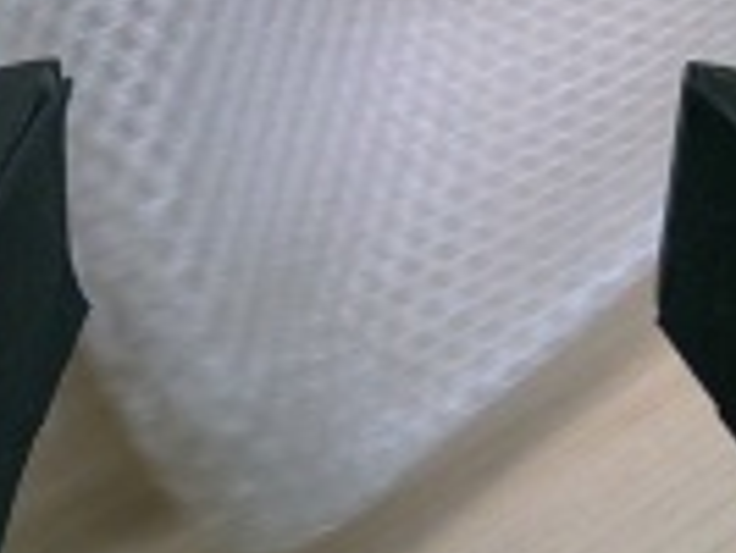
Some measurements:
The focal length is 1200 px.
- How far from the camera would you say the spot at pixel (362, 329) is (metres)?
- 0.150 metres
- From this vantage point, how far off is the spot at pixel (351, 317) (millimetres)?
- 150 millimetres
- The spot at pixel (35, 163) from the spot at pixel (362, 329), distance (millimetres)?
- 68 millimetres
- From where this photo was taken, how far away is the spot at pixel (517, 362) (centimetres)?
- 15.3 centimetres
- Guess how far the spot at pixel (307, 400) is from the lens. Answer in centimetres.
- 14.7 centimetres
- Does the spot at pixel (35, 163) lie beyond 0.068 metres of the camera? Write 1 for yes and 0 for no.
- 1
